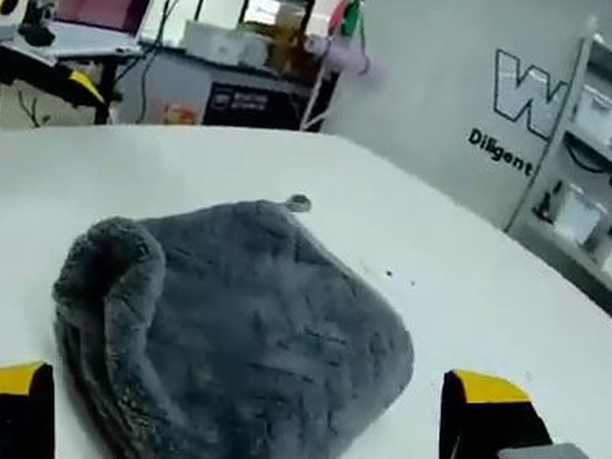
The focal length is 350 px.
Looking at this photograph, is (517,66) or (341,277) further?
(517,66)

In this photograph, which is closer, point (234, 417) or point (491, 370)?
point (234, 417)

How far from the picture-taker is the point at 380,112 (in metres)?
2.522

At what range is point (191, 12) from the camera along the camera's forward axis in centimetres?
440.7

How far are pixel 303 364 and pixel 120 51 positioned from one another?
1.984ft

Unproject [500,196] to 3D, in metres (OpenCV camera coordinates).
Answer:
(1.428, -0.216, 2.240)

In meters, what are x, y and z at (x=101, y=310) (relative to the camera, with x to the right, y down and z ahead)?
(-0.095, 0.040, 0.141)

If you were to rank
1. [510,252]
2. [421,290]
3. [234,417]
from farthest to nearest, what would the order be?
[510,252], [421,290], [234,417]

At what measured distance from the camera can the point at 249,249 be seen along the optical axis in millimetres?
223

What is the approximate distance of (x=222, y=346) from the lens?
0.149 m

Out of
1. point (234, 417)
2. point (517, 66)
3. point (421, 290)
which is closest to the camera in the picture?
point (234, 417)

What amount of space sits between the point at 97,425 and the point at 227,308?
0.100 m

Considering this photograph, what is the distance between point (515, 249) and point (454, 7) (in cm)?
217.7

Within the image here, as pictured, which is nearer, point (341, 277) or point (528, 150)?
point (341, 277)

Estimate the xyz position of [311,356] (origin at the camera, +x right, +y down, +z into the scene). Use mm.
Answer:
(4, 60, 160)

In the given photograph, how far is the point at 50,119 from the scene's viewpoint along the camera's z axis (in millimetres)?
2109

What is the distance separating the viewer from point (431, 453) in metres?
0.204

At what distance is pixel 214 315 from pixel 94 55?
1.763 feet

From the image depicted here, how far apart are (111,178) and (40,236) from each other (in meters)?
0.144

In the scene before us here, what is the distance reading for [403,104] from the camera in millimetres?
2433

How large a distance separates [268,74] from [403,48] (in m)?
1.047

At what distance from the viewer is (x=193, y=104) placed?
6.776 ft

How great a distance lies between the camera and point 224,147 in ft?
1.944
